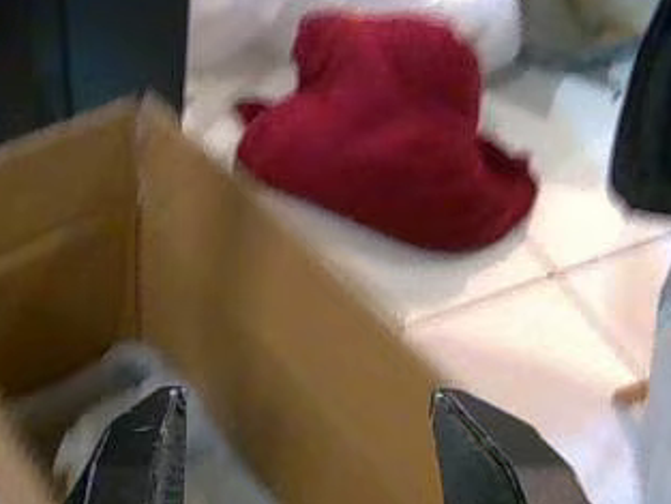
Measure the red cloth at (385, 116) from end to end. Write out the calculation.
True span ≈ 31.7 cm
Endpoints: (299, 80), (532, 178)
Apparent span = √((532 − 299)² + (178 − 80)²) = 253 px
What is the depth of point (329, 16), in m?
1.06
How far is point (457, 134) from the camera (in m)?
0.98
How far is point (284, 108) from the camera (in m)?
1.07
